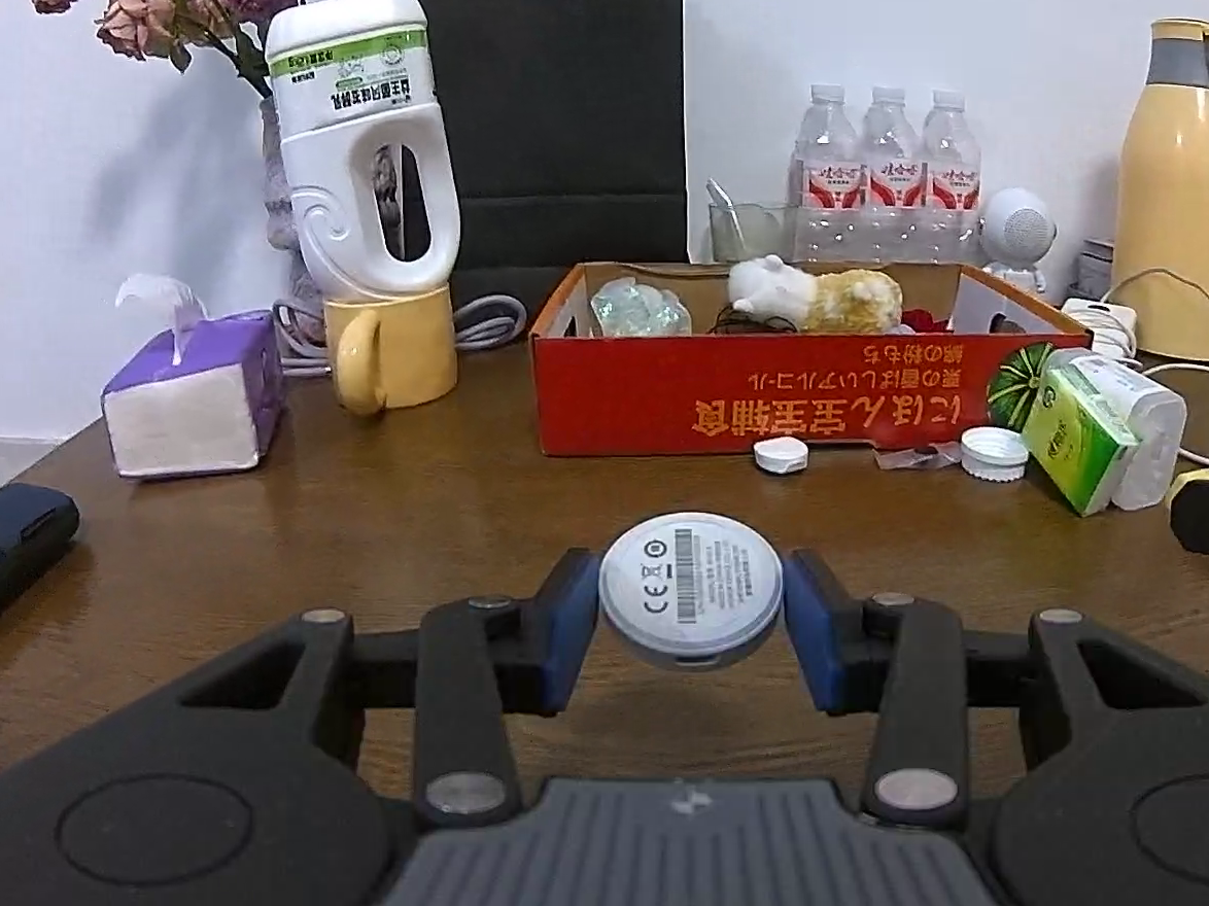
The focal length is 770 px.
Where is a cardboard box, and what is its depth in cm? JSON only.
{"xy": [684, 392], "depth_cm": 41.7}
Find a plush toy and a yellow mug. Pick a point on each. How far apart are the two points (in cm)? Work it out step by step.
Plush toy: at (855, 300), depth ≈ 53.2 cm
Yellow mug: at (391, 351), depth ≈ 49.0 cm
Difference across the image ≈ 31.9 cm
Depth difference = 53.2 − 49.0 = 4.2 cm
Total distance = √(difference across the image² + depth difference²) = √(31.9² + 4.2²) = 32.2 cm
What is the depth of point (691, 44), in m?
0.704
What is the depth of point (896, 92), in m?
0.697
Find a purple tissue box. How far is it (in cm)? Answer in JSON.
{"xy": [209, 411], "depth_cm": 38.2}
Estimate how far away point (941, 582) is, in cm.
30.8
